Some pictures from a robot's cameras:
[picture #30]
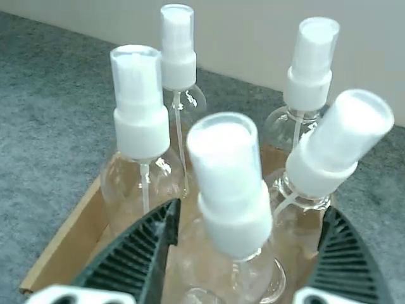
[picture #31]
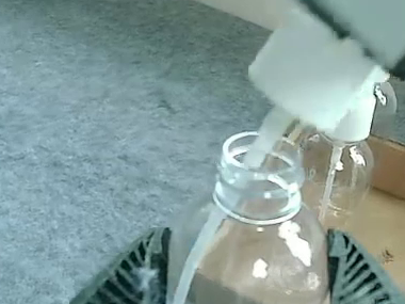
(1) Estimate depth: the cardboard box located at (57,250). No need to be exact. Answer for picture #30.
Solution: The photo places the cardboard box located at (57,250) at a depth of 15 centimeters.
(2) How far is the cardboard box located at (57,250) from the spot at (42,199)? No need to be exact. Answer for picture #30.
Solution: The estimated distance from the spot at (42,199) to the cardboard box located at (57,250) is 9 centimeters.
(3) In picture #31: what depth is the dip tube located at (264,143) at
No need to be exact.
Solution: The dip tube located at (264,143) appears at a camera distance of 10 centimeters.
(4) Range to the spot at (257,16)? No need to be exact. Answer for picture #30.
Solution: The distance between the lens and the spot at (257,16) is 34 centimeters.
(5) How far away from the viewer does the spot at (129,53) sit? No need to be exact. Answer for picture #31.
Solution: The spot at (129,53) has a depth from the camera of 47 centimeters.
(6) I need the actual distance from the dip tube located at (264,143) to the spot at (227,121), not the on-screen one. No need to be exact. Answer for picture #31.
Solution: Straight-line distance, the dip tube located at (264,143) to the spot at (227,121): 29 centimeters.
